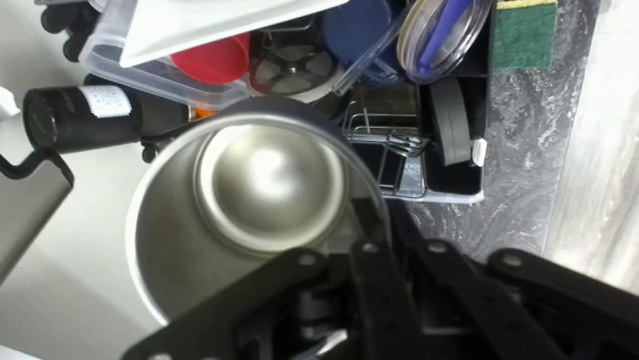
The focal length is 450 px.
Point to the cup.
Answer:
[268, 185]

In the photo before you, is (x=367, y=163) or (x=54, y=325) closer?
(x=367, y=163)

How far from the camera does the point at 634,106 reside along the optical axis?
5.423 feet

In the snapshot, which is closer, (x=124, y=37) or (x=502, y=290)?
(x=502, y=290)

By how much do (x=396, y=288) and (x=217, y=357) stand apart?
0.041 m

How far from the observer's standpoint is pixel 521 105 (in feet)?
1.986

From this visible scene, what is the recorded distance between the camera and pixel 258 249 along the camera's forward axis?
0.699 ft

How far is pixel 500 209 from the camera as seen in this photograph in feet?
2.585

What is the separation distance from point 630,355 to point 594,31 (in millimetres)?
505

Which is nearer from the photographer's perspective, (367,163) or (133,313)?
(367,163)

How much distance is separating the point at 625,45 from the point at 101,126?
161.3cm

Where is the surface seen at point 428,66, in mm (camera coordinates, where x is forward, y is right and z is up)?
(369, 87, 92)

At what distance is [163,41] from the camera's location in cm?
35.9

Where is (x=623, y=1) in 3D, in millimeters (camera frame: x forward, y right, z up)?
(1387, 904, 532)

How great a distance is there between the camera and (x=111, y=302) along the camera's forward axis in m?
0.697

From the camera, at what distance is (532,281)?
115 millimetres

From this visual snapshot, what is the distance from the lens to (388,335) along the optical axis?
0.283 feet

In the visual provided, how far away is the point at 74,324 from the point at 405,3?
636 millimetres
